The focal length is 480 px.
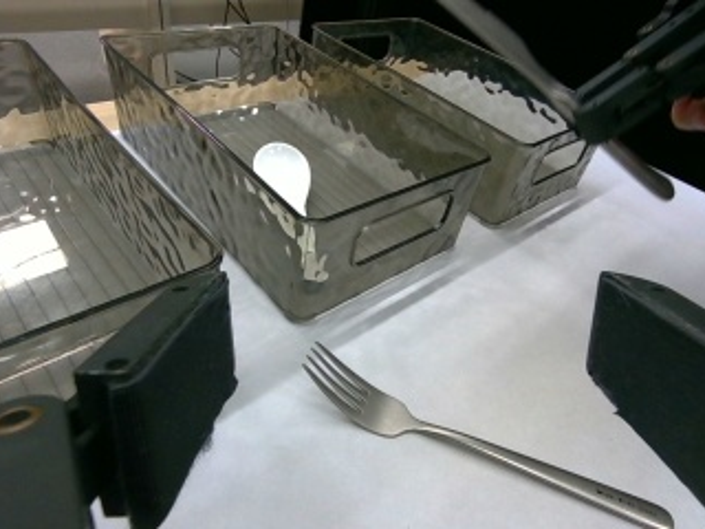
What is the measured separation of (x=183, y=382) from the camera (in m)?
0.075

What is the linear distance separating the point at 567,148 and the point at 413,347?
226 mm

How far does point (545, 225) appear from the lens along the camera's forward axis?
0.401 metres

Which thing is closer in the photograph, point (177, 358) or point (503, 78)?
point (177, 358)

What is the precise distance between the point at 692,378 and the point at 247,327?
23.4 centimetres

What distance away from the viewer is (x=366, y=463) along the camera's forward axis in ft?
0.737

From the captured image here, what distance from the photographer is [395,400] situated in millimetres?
250

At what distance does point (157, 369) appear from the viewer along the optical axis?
2.64 inches

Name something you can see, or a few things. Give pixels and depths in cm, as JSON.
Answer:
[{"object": "fork", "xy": [435, 424], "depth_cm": 24.3}]

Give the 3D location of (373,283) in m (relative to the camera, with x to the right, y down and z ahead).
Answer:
(0.014, 0.012, 0.307)

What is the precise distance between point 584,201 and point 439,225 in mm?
203

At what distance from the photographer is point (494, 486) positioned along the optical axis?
0.736 feet

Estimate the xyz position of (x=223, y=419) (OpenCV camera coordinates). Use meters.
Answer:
(-0.061, 0.074, 0.231)

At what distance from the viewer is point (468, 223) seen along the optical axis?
15.18 inches

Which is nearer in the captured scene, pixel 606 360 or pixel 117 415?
pixel 117 415

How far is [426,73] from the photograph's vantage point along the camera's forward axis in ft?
1.834

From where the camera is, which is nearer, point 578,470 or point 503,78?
point 578,470
